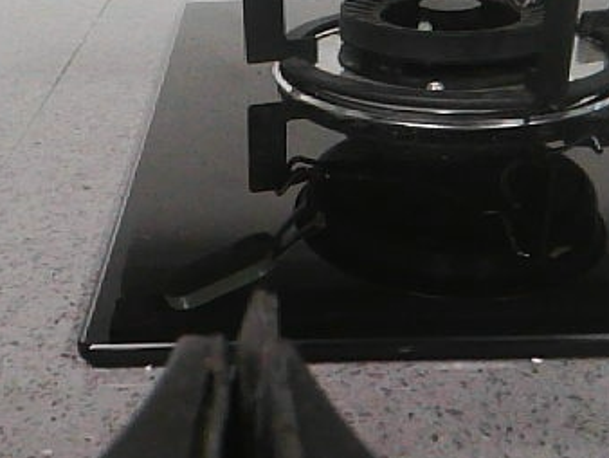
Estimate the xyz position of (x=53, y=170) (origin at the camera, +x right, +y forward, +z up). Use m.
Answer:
(-0.107, 0.370, 0.025)

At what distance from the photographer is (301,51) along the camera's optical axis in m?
0.44

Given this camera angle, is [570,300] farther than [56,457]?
Yes

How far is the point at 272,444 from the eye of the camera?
9.2 centimetres

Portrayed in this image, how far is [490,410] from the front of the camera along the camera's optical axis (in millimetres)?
231

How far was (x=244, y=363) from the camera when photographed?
116 millimetres

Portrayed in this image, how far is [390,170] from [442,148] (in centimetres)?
2.9

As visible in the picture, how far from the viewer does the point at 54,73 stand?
0.49 m

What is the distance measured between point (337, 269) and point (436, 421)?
0.239 ft

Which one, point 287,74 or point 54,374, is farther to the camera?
point 287,74

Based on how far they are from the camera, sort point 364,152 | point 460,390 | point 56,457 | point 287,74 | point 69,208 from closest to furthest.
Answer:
point 56,457, point 460,390, point 69,208, point 364,152, point 287,74

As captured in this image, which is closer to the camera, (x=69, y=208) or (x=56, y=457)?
(x=56, y=457)

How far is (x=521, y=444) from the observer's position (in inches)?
8.67

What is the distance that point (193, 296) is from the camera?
27.4cm

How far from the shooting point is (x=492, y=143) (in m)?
0.37

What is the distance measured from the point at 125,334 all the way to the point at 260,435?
16.4 centimetres

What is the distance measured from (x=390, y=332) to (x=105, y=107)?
0.24m

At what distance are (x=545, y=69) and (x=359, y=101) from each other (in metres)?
0.08

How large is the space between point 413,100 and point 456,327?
0.15m

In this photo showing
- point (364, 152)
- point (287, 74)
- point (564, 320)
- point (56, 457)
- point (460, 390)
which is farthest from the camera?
point (287, 74)

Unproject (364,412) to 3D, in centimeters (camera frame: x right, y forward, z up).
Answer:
(1.5, 23.0, -4.7)

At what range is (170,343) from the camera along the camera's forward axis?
0.25 meters

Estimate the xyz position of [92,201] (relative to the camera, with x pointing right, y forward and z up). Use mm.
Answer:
(-83, 343, 11)
